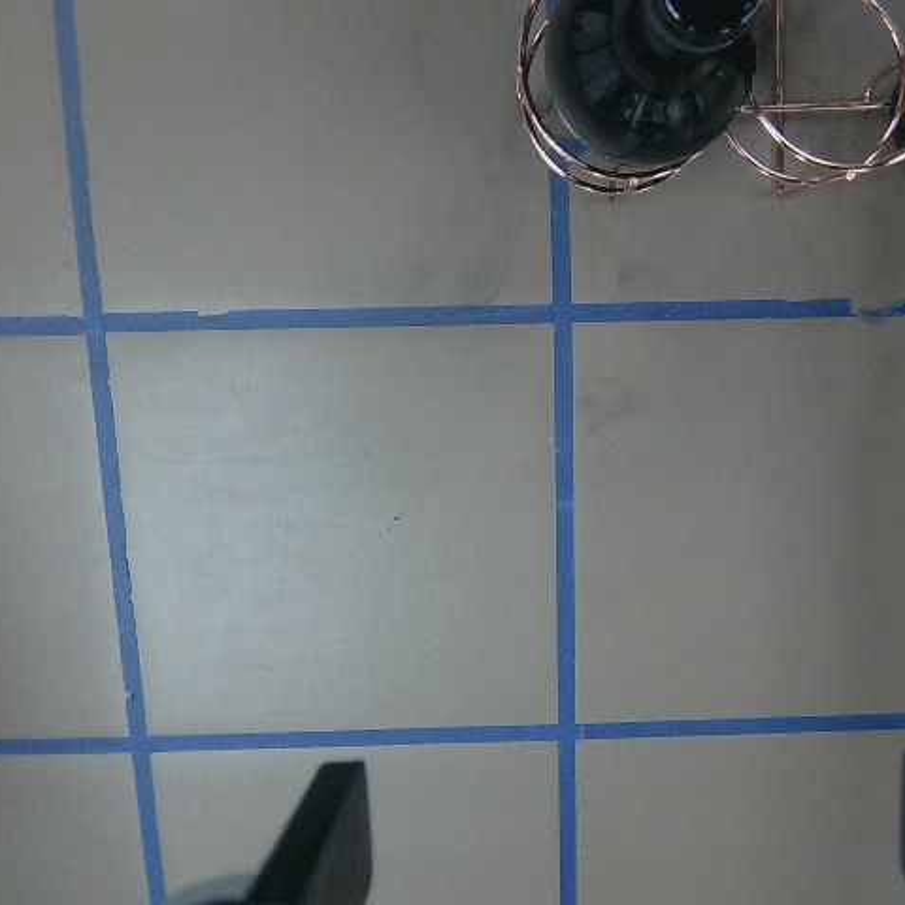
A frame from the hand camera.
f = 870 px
Prompt: Find the offset of the bottle at (649, 76) from the fingertip point, expressed in the gripper frame. Use centimetres. Return JSON. Count right and down and forward as positive.
Response: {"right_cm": 1.3, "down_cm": -16.2, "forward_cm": 11.7}

